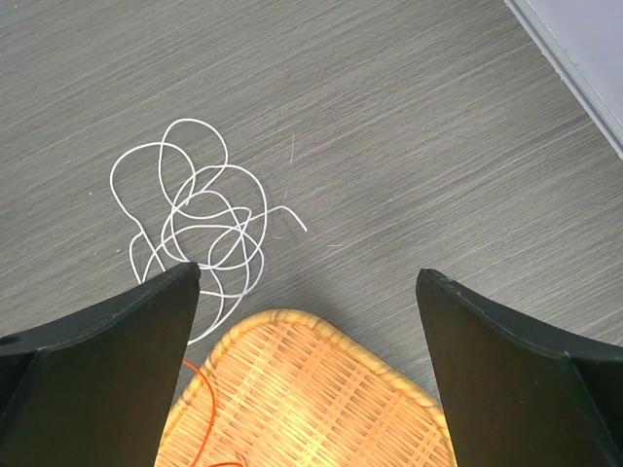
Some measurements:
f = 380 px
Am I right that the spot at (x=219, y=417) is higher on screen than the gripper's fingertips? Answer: no
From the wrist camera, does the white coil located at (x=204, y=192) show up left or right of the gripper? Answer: left
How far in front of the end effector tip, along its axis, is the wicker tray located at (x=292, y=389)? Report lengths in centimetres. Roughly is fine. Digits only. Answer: 1
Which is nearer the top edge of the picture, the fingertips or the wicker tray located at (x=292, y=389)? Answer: the fingertips
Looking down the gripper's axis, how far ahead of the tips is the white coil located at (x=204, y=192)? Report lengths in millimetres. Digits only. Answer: 138
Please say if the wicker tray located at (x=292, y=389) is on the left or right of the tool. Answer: left
